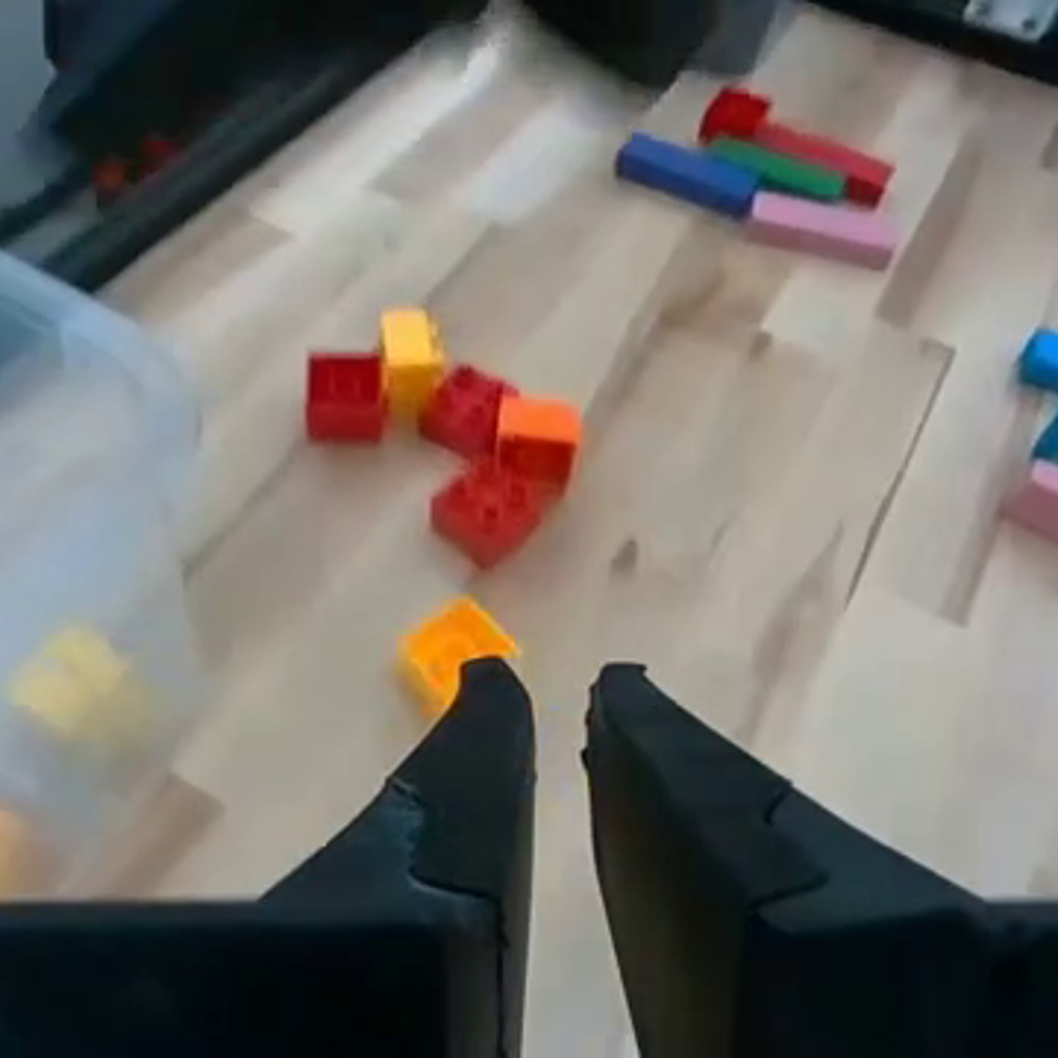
If the red block near (345,409) is to end up where the orange block near (536,445) is now, must it go right or left in the camera view?

right

Looking from the camera, on which side of the orange block near (536,445) would you fail to find the red block near (345,409), right or left?

right

